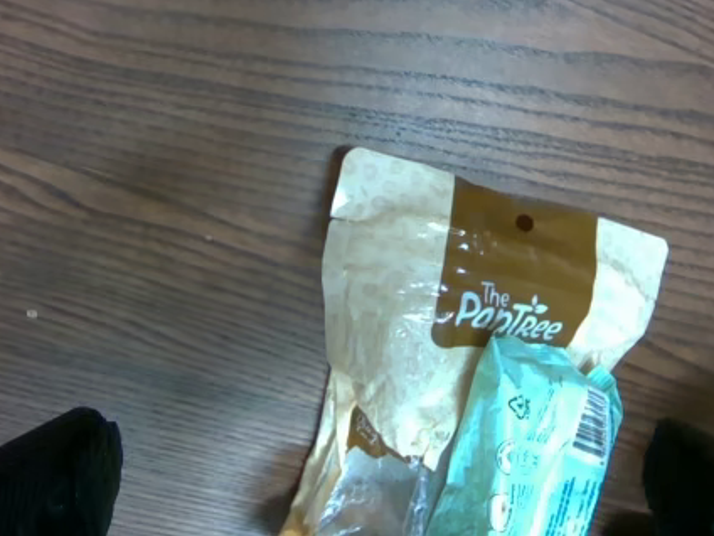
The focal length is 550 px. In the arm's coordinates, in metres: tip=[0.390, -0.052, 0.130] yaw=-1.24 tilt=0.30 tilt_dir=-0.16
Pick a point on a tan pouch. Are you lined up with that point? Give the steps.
Tan pouch: at (460, 262)
Going straight down, the gripper lands at: (332, 284)
Offset right in the picture: about 0.046 m
Offset up in the picture: about 0.008 m
Picture right, in the arm's axes = (cos(yaw), sin(yaw)) = (cos(-1.24), sin(-1.24)) = (0.325, -0.946)
Picture up, in the arm's axes = (-sin(yaw), cos(yaw)) = (0.946, 0.325)
Move = offset right * picture right + offset up * picture up = 0.046 * (0.325, -0.946) + 0.008 * (0.946, 0.325) = (0.023, -0.041) m
Target = tip + move = (0.390, -0.052) + (0.023, -0.041) = (0.413, -0.093) m
Distance to move = sqrt(0.023^2 + (-0.041)^2) = 0.047 m
Lined up (within 0.02 m)? 0.047 >= 0.02, so no
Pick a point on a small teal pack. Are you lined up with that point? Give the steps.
Small teal pack: at (534, 440)
Going straight down, the gripper lands at: (332, 284)
Offset right in the picture: about 0.072 m
Offset up in the picture: about -0.055 m
Picture right, in the arm's axes = (cos(yaw), sin(yaw)) = (cos(-1.24), sin(-1.24)) = (0.325, -0.946)
Picture up, in the arm's axes = (-sin(yaw), cos(yaw)) = (0.946, 0.325)
Move = offset right * picture right + offset up * picture up = 0.072 * (0.325, -0.946) + (-0.055) * (0.946, 0.325) = (-0.029, -0.086) m
Target = tip + move = (0.390, -0.052) + (-0.029, -0.086) = (0.361, -0.138) m
Distance to move = sqrt((-0.029)^2 + (-0.086)^2) = 0.091 m
Lined up (within 0.02 m)? 0.091 >= 0.02, so no
